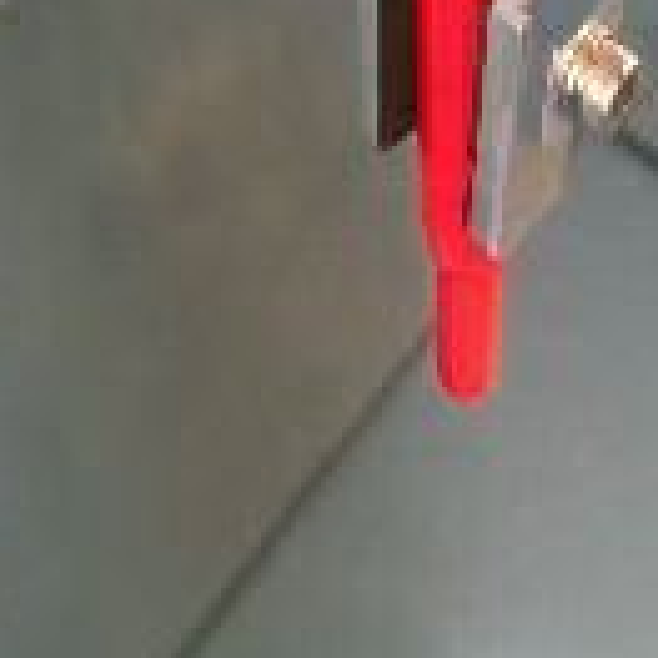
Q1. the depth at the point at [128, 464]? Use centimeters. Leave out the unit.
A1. 33.4

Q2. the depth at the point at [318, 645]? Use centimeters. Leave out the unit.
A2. 35.4

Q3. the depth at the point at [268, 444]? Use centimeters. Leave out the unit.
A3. 36.7

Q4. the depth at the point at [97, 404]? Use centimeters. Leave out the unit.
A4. 32.7

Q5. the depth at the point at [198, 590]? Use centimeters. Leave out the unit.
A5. 35.0

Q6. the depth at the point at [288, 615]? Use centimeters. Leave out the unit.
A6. 36.0

